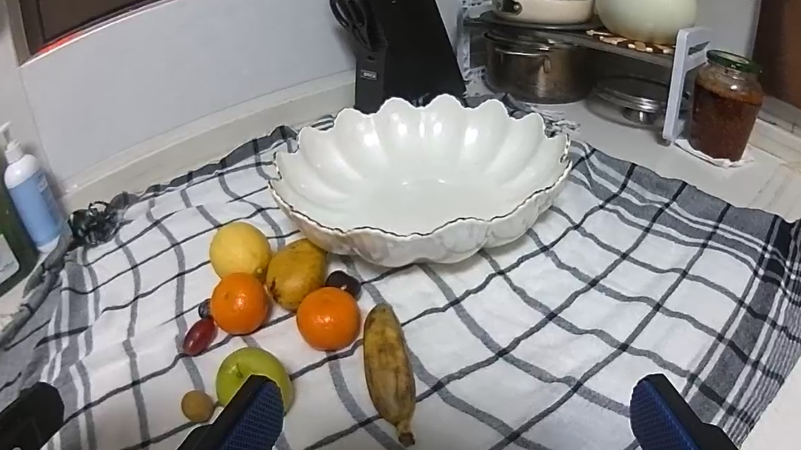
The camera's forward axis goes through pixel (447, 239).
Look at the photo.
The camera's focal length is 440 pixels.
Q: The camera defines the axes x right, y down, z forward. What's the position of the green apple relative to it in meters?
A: [-0.123, 0.067, 0.242]
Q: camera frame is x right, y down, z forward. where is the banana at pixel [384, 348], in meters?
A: [-0.046, 0.062, 0.273]
